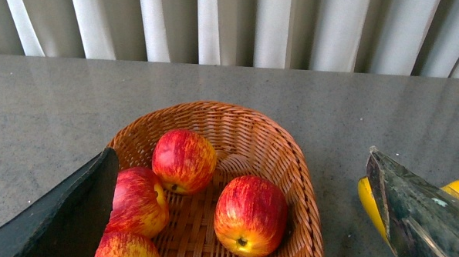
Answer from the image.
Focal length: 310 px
Please report the left/right offset of the wicker basket at pixel (305, 175) from the gripper. Use centimetres. Write numbers in words.
right: nine centimetres
how far in front of the tool tip is the wicker basket at pixel (305, 175), along the approach
Use centimetres. Write numbers in words.
fifteen centimetres
From the hand camera, give the wicker basket at pixel (305, 175)'s vertical offset from the gripper centerline. Use centimetres. Write numbers in words.
down: sixteen centimetres
